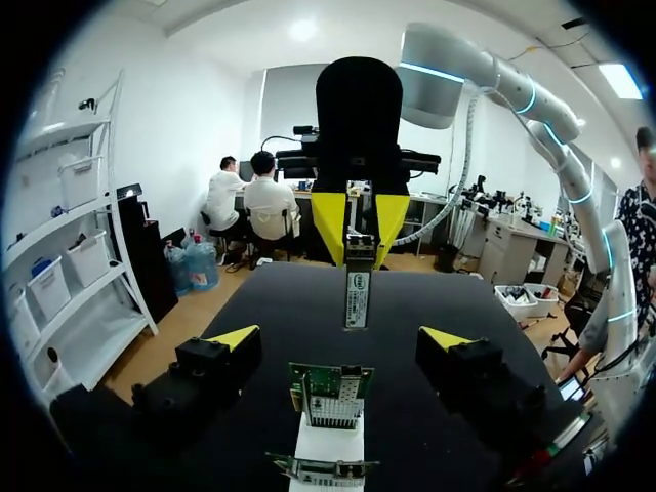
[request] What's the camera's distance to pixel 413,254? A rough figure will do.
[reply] 105 inches
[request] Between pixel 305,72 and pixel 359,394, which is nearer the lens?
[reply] Pixel 359,394
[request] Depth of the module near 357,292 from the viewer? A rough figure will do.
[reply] 6 inches
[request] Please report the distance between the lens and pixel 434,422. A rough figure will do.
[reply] 8 inches
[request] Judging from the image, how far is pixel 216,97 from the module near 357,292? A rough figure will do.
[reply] 122 inches
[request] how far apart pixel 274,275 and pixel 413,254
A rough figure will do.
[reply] 94 inches
